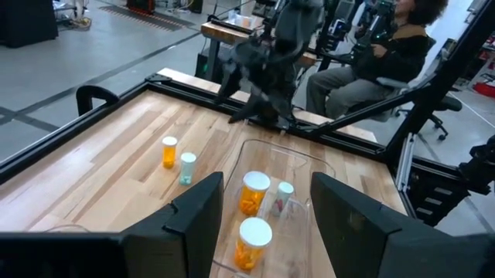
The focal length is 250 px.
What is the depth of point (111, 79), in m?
2.427
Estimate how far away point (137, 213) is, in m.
0.400
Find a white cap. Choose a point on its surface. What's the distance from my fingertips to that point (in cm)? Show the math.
Where the fingertips would meet: pixel (272, 184), depth ≈ 11.0 cm
White cap: pixel (255, 230), depth ≈ 34.0 cm
Forward = object depth − fingertip depth = 34.0 − 11.0 = 23.0 cm
Right of the fingertips ≈ -0.1 cm
Down from the fingertips ≈ 10.3 cm
Distance = √(forward² + right² + down²) = √(23.0² + (-0.1)² + 10.3²) = 25.2 cm
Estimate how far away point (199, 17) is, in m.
5.175
